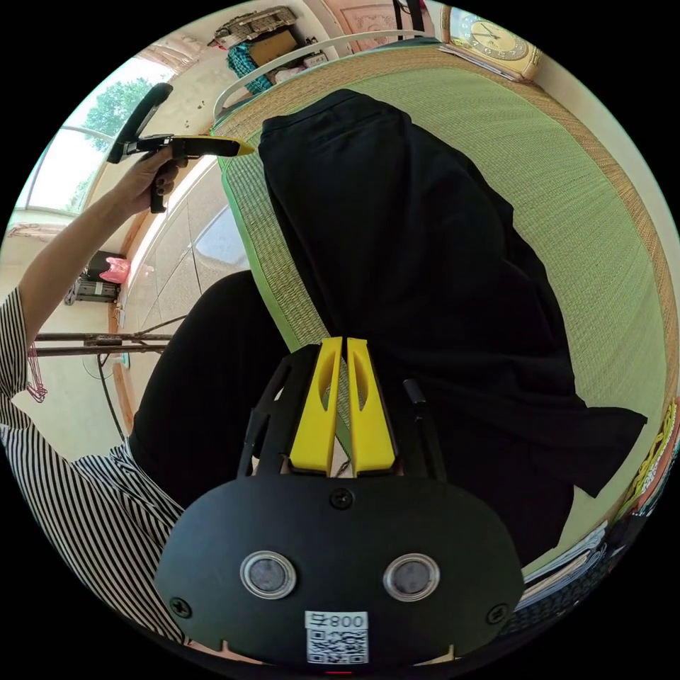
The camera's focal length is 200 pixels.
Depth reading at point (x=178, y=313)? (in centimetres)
approx. 92 centimeters
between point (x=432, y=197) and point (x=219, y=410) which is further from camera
point (x=219, y=410)
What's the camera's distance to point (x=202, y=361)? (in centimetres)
approx. 16 centimeters
